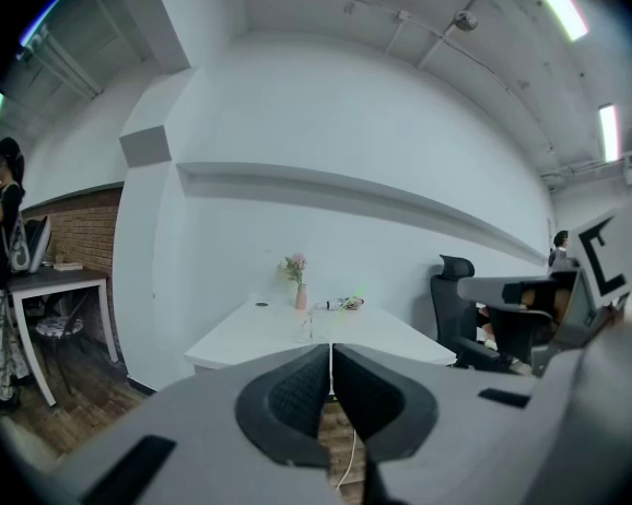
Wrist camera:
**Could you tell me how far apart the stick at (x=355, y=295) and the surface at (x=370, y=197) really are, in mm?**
637 millimetres.

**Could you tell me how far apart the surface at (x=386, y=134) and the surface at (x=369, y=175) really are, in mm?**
353 millimetres.

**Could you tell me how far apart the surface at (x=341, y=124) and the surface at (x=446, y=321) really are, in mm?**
1381 millimetres.

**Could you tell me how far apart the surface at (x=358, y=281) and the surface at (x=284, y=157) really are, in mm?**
816 millimetres.

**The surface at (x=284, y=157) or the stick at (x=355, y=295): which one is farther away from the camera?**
The stick at (x=355, y=295).

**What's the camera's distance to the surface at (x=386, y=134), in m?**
0.872 metres.

